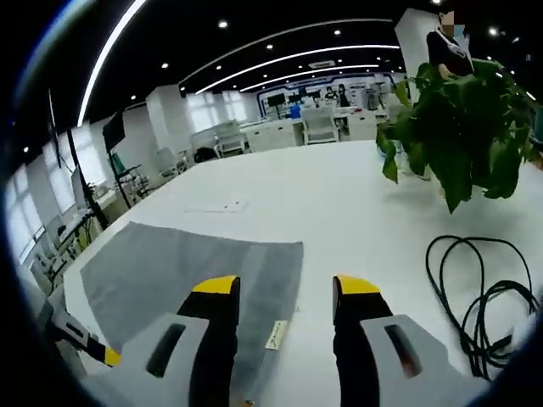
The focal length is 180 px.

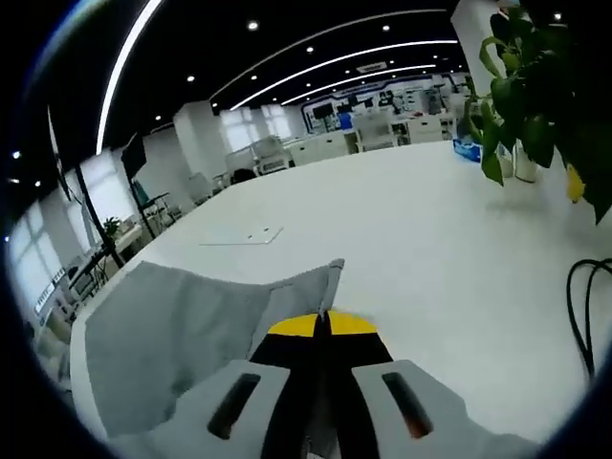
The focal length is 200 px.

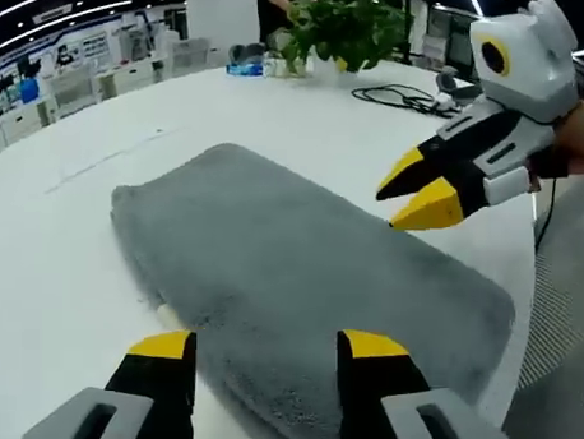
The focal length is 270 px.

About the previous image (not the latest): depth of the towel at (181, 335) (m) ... 0.2
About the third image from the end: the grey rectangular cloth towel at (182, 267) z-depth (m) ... 0.3
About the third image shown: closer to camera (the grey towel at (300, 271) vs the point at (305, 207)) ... grey towel at (300, 271)
